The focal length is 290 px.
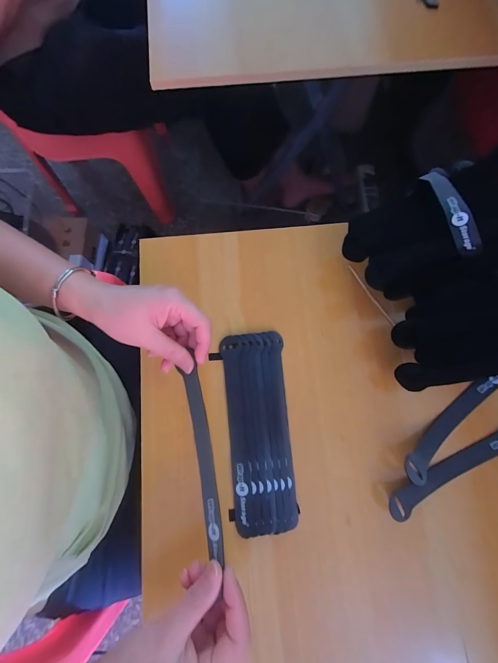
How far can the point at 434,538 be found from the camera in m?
0.476

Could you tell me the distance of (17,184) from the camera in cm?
67.8

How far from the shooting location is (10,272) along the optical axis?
0.816ft

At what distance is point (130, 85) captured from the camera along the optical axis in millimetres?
536

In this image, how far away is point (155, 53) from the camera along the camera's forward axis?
1.640 feet

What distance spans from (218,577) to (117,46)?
763mm

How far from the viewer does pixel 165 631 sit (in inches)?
8.09

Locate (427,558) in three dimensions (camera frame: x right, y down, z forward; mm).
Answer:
(287, 366, 464)

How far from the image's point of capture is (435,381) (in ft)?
0.968

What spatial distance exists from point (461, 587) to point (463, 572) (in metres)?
0.020

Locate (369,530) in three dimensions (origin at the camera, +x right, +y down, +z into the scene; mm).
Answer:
(223, 369, 532)

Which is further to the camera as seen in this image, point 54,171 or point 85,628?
point 54,171

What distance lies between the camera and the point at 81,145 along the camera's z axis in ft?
2.069

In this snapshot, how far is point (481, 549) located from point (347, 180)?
92.0cm

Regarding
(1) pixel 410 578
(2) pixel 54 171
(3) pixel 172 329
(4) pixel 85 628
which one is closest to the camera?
(3) pixel 172 329

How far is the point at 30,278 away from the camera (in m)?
0.251

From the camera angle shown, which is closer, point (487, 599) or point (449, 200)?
point (449, 200)

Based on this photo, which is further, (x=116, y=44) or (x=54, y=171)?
(x=54, y=171)

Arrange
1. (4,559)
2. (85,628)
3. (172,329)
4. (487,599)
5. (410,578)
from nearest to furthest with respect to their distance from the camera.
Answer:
1. (4,559)
2. (172,329)
3. (85,628)
4. (487,599)
5. (410,578)

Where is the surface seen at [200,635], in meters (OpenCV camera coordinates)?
(-0.038, 0.236, 0.223)

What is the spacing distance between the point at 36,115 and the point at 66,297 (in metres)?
0.613

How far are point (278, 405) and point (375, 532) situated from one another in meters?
0.405

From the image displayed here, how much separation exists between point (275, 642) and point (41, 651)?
320mm
